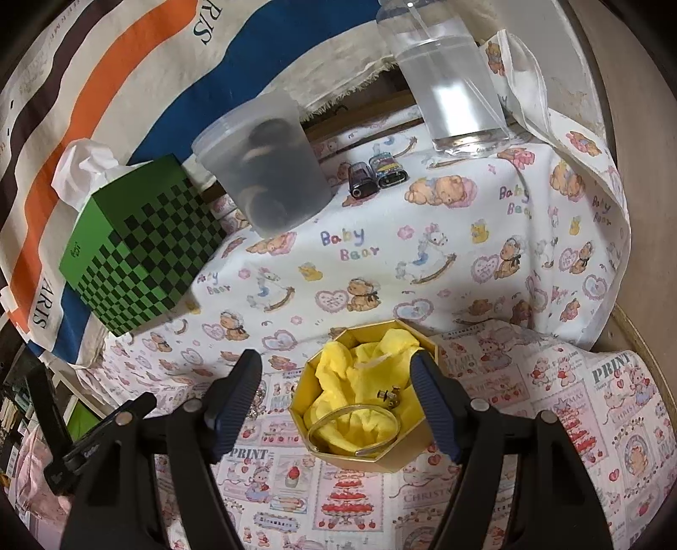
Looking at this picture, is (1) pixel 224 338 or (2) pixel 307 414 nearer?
(2) pixel 307 414

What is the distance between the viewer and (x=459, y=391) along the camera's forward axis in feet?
0.260

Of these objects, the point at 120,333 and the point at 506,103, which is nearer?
the point at 506,103

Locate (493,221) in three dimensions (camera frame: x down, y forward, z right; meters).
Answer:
(-0.046, 0.159, 0.114)

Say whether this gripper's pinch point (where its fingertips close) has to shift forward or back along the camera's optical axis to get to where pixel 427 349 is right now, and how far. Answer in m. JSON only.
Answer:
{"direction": "forward", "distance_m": 0.050}

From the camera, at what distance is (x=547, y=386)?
141mm

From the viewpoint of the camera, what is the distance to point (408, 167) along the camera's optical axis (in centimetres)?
18.2

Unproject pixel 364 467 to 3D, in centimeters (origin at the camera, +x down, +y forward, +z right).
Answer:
(12.4, 14.4, 1.9)

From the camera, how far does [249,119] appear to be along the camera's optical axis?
0.145 m

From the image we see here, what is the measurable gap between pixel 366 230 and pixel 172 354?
29.4cm

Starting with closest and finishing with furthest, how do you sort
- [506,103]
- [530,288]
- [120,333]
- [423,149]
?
[506,103]
[530,288]
[423,149]
[120,333]

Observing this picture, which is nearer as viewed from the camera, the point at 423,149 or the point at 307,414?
the point at 307,414

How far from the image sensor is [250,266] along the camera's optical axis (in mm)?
202

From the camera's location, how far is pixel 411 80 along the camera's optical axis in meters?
0.154

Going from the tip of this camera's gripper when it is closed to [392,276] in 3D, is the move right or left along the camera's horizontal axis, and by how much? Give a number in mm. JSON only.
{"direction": "right", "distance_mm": 40}

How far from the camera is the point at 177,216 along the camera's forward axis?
0.750ft

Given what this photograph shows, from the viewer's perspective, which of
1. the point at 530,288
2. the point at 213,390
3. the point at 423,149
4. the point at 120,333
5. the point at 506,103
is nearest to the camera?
the point at 213,390

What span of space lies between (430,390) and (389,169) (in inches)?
6.11

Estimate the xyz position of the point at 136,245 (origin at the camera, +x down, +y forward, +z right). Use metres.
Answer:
(-0.035, 0.173, -0.173)

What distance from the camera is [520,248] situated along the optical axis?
0.173 meters

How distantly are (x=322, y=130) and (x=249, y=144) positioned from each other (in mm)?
135

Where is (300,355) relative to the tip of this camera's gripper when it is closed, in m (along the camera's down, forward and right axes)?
(0.037, 0.134, -0.039)

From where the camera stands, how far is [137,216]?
17.8 cm

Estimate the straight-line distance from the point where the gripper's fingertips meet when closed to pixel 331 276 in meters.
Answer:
0.083

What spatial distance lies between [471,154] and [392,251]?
0.320 ft

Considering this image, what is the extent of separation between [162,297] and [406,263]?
0.687ft

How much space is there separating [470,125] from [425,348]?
0.608 feet
